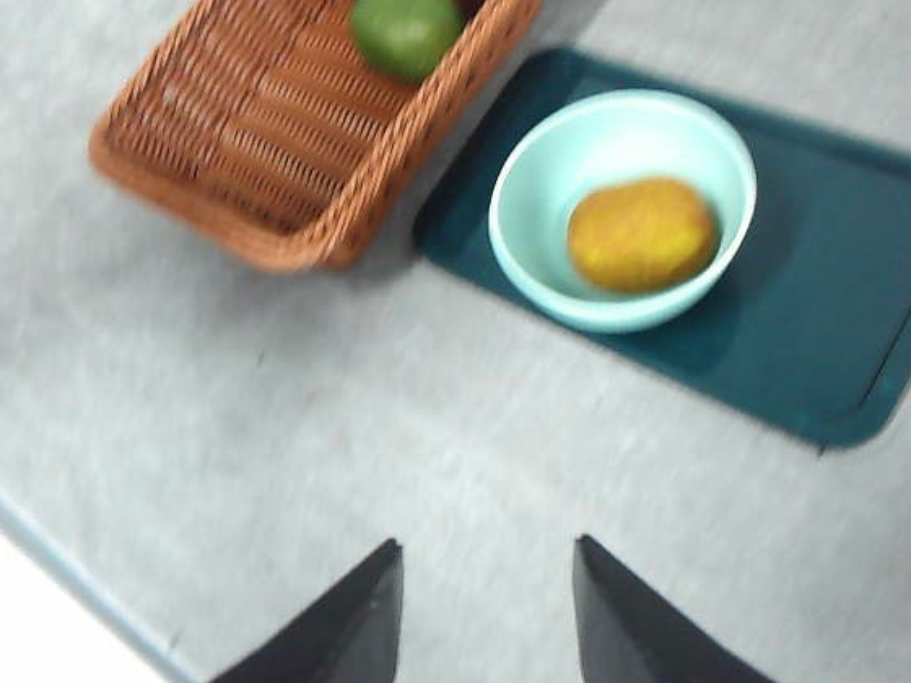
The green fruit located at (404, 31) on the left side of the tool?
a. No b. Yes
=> b.
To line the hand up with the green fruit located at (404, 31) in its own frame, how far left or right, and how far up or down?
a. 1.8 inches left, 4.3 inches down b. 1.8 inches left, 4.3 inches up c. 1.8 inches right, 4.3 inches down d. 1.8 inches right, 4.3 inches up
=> b.
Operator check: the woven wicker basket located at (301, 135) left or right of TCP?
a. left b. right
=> a.
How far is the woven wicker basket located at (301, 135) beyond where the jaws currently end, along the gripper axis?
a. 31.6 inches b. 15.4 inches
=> b.
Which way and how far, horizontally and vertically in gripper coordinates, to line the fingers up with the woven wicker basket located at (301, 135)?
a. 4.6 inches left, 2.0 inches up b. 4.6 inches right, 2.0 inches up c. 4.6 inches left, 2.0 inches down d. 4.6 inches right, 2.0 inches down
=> a.
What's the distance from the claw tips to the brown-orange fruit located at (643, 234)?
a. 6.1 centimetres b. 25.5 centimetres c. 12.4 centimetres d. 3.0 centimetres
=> b.
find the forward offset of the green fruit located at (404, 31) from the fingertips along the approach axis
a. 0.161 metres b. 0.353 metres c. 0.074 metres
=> b.
